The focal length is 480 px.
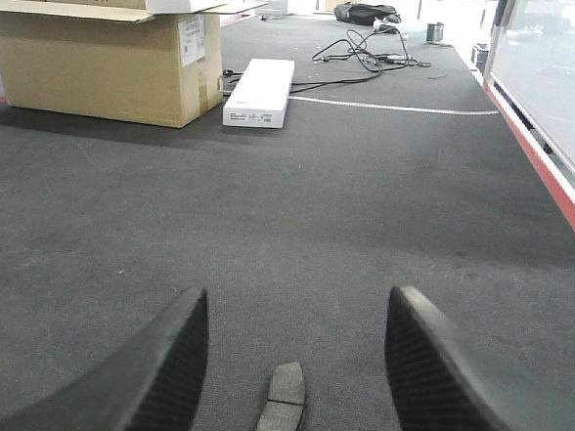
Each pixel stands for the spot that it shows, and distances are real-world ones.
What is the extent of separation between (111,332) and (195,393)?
0.445 m

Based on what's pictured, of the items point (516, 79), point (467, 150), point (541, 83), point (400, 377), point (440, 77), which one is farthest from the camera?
point (440, 77)

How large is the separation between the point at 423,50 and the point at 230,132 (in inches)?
54.01

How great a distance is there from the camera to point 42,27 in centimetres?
104.7

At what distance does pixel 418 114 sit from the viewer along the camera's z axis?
1250 millimetres

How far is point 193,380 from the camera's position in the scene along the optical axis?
0.106m

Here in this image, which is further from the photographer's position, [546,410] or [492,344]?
[492,344]

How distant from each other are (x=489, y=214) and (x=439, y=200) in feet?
0.265

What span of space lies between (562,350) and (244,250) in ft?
1.269

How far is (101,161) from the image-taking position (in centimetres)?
91.0

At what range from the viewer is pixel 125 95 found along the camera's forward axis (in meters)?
1.081

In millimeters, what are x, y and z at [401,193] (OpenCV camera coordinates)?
(197, -39, 833)

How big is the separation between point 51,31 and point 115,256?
2.197ft

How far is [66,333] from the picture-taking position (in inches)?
20.15

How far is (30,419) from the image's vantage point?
0.066m

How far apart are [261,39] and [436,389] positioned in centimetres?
237.1

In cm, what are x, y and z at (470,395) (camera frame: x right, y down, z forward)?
(2.8, 2.7, 7.4)

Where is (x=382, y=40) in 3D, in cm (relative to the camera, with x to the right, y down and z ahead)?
(45.6, -83.8, 229.1)

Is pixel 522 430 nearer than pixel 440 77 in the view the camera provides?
Yes

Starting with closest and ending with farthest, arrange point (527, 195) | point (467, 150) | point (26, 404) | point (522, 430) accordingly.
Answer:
point (522, 430) < point (26, 404) < point (527, 195) < point (467, 150)

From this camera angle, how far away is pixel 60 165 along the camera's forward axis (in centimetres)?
89.1

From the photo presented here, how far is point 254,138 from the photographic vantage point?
3.463 ft

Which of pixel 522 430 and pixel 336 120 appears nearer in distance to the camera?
pixel 522 430
